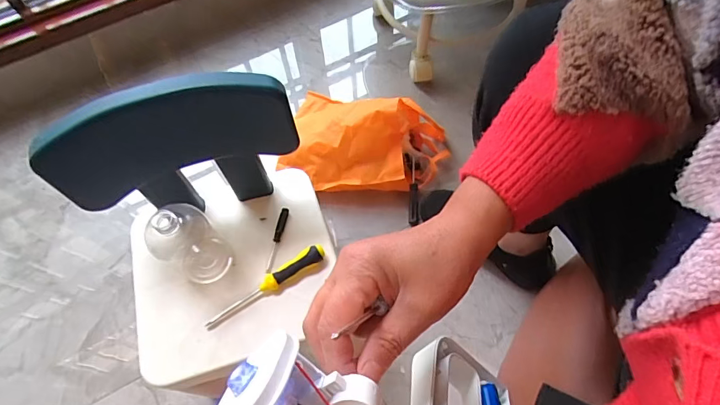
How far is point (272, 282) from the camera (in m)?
0.50
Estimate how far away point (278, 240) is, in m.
0.54
